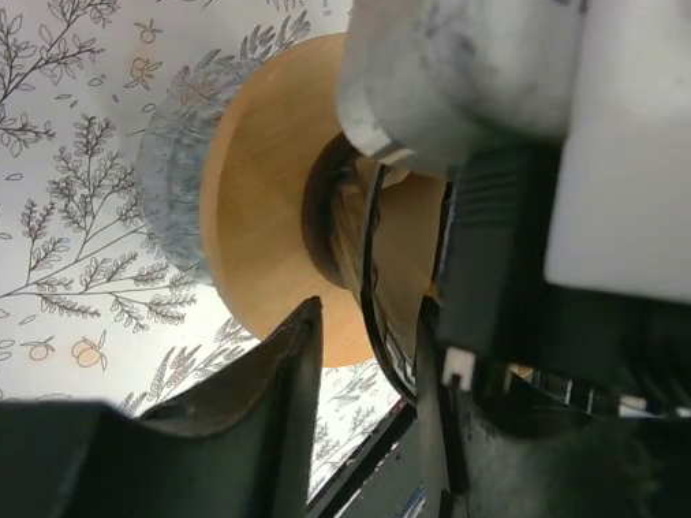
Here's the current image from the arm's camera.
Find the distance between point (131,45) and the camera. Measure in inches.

I'd estimate 9.1 in.

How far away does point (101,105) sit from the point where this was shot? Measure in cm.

It's roughly 22.9 cm from the lens.

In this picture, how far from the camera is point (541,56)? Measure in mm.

It's about 34 mm away.

